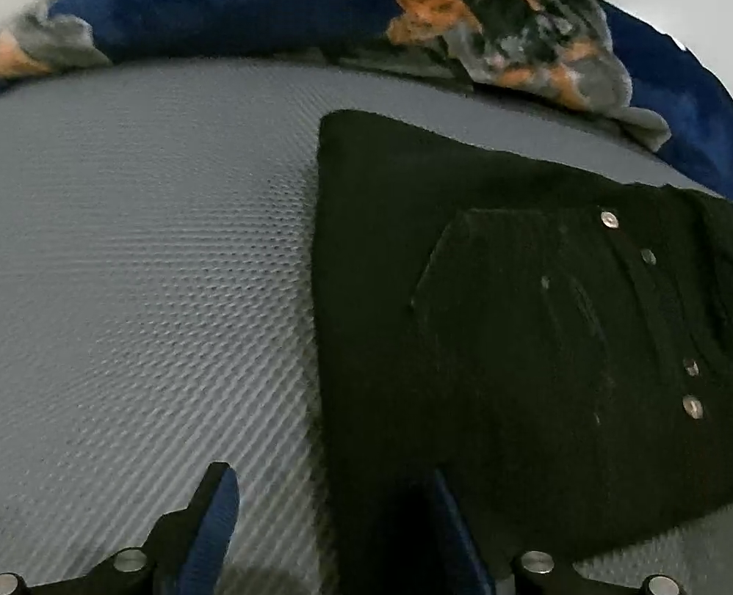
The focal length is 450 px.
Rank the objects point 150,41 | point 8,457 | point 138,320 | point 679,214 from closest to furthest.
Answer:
point 8,457
point 138,320
point 679,214
point 150,41

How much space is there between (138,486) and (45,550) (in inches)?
1.91

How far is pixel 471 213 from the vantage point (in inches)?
8.09

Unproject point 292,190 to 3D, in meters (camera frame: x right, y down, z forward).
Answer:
(-0.040, -0.061, 0.247)

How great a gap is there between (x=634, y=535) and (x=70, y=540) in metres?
0.212

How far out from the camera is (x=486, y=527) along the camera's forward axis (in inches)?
3.34

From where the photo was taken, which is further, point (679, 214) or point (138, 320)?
point (679, 214)

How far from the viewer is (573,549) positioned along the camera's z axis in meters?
0.127

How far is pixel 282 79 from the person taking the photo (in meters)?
0.331

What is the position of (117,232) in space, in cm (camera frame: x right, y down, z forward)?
(-13.0, -3.8, 21.2)

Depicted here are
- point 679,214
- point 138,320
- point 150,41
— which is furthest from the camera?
point 150,41

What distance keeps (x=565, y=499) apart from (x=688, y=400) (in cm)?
8.3

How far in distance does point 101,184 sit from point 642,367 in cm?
30.2

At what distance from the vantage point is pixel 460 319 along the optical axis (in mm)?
173

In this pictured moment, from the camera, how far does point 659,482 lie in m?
0.137

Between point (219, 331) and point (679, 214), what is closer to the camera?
point (219, 331)

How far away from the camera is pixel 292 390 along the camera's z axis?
174 mm

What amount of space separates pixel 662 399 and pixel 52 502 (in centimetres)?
25.3

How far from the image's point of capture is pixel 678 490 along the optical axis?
134 millimetres

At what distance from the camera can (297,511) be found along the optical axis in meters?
0.146

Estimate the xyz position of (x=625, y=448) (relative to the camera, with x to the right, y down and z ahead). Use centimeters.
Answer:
(10.1, 5.4, 14.6)

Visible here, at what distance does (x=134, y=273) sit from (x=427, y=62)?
292 millimetres
